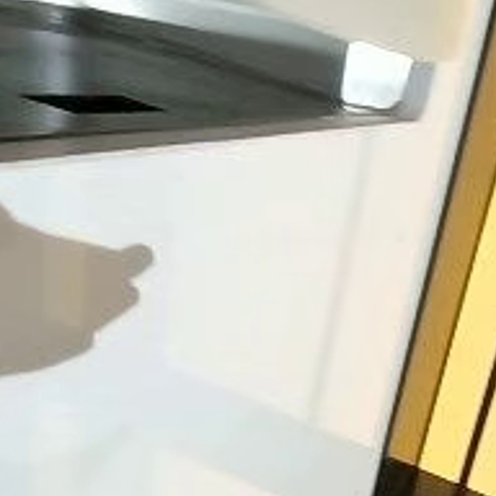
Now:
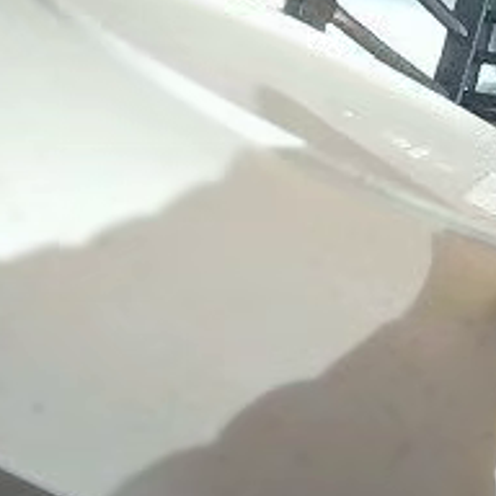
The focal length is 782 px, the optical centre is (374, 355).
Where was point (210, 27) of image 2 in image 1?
out of view
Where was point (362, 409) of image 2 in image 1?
out of view
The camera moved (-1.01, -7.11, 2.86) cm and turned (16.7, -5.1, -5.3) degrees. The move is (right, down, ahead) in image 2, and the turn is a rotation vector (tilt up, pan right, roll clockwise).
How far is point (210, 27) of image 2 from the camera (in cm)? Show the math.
In image 1: out of view, so can't triangulate
Depth by eye ~ 16.4 cm
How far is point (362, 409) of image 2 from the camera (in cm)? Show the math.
In image 1: out of view, so can't triangulate
Depth by eye ~ 8.7 cm
